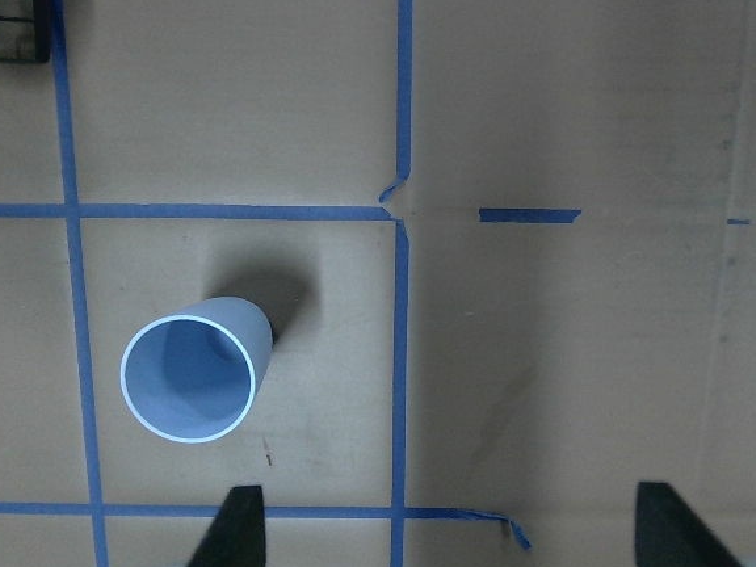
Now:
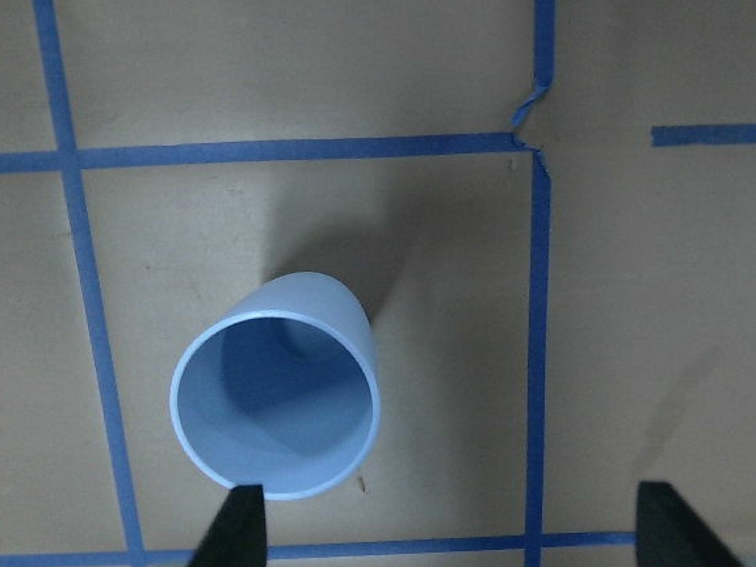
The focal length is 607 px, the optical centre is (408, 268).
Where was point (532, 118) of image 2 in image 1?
[395, 198]
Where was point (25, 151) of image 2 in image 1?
[42, 203]
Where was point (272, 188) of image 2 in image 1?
[212, 237]
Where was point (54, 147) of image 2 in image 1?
[62, 201]
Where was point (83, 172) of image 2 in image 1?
[81, 220]
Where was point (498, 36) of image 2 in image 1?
[371, 142]
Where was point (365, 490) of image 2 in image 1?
[271, 464]
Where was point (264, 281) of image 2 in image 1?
[200, 301]
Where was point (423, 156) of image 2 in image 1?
[319, 220]
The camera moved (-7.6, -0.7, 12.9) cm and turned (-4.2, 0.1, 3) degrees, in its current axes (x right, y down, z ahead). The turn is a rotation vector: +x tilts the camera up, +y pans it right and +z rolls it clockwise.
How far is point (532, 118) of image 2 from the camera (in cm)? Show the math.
Match in image 1: (395, 198)
Lens distortion: small
With the camera's turn undone = (395, 198) rotated by (4.2, -0.1, -3) degrees = (389, 153)
Parallax in x = 389 - 532 = -143 px
Pixels from centre = 389 - 408 = -19 px
Depth = (focal length · move right - pixels from centre · move ahead) / parallax = (607 · (-7.6) - (-19) · 12.9) / (-143) = (-4613.2 - (-245.1)) / (-143) = -4368.1 / (-143) = 30.5 cm
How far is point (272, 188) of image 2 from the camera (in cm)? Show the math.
Match in image 1: (212, 237)
Lens distortion: small
With the camera's turn undone = (212, 237) rotated by (4.2, -0.1, -3) degrees = (207, 203)
Parallax in x = 207 - 272 = -65 px
Pixels from centre = 207 - 408 = -201 px
Depth = (focal length · move right - pixels from centre · move ahead) / parallax = (607 · (-7.6) - (-201) · 12.9) / (-65) = (-4613.2 - (-2592.9)) / (-65) = -2020.3 / (-65) = 31.1 cm
